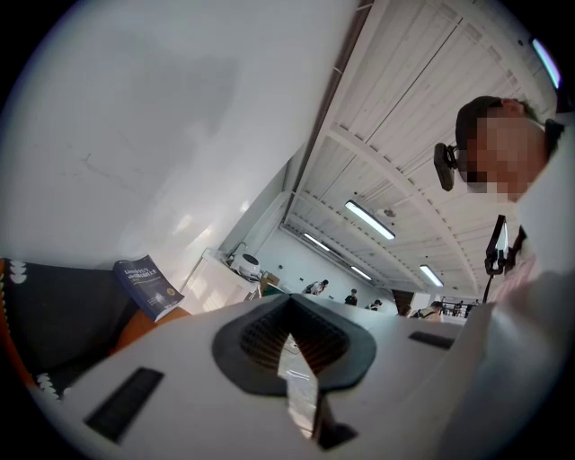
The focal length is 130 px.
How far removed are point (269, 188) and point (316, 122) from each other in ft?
3.943

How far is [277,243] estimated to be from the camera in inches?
223.05

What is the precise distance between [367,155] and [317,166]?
1057 millimetres

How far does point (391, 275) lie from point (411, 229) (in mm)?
3343

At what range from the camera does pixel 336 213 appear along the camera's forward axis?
3.305 m

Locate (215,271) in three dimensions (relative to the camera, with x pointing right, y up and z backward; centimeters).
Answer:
(-56.4, -32.7, -94.9)

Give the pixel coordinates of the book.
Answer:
(148, 286)

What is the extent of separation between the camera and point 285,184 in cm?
287.1

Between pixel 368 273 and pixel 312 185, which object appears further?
pixel 368 273

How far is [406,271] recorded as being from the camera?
10.722 feet

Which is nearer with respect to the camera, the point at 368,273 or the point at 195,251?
the point at 195,251

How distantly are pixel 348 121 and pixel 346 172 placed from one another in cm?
87.2

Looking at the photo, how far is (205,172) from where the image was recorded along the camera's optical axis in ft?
1.730

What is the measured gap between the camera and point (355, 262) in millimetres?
5137

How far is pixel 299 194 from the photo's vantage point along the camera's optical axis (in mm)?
3179

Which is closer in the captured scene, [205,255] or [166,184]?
[166,184]

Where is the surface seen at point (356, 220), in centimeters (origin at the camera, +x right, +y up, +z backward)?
(163.5, 21.6, -306.9)

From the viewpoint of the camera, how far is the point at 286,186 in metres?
2.943
